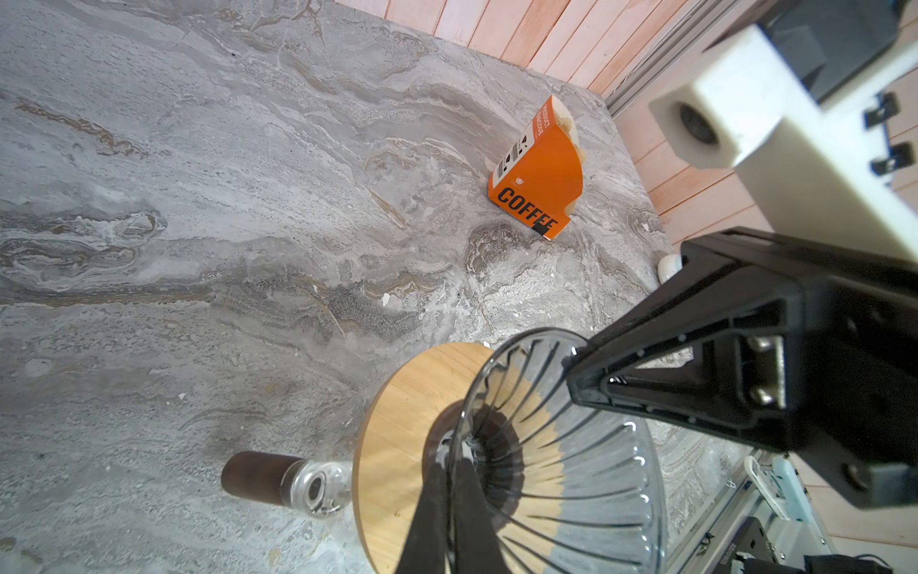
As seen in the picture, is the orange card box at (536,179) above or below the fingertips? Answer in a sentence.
In the picture, the orange card box at (536,179) is above the fingertips.
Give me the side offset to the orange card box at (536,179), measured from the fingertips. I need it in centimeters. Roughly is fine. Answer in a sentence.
Measured left/right from the fingertips, the orange card box at (536,179) sits 11 centimeters right.
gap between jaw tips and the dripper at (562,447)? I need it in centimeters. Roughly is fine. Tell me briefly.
The dripper at (562,447) sits 9 centimeters from the gripper's fingertips.
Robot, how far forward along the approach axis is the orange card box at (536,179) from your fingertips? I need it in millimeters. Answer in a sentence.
Looking down the gripper's axis, the fingertips are behind the orange card box at (536,179) by 340 millimeters.
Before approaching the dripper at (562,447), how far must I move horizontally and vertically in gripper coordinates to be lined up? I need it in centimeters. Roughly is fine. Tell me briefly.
Shift 6 centimeters right and 5 centimeters down.
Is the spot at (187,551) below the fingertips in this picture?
Yes.
